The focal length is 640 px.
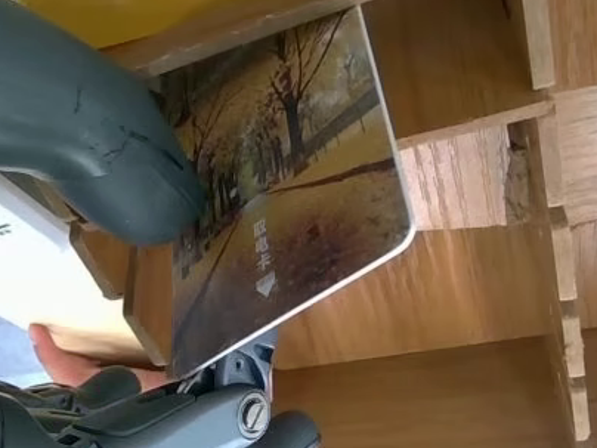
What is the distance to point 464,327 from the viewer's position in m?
0.225

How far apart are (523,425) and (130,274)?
137 millimetres

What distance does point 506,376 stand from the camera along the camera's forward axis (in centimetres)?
22.2

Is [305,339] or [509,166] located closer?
[509,166]

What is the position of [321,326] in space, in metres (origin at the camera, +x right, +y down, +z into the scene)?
(0.008, 0.037, 0.232)

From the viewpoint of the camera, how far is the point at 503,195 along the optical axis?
163mm

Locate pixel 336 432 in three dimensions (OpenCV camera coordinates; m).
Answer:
(0.013, 0.076, 0.231)

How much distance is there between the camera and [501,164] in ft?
0.514

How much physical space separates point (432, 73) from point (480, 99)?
0.040ft

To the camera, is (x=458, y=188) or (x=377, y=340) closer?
(x=458, y=188)

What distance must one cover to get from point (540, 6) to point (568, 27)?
0.078ft

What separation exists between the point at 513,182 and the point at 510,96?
0.037m

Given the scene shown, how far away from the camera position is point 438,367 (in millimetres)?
231

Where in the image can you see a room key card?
(291, 184)

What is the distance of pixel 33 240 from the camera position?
251mm

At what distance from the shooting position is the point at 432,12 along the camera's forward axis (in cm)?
14.2

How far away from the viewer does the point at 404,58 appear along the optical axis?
139mm
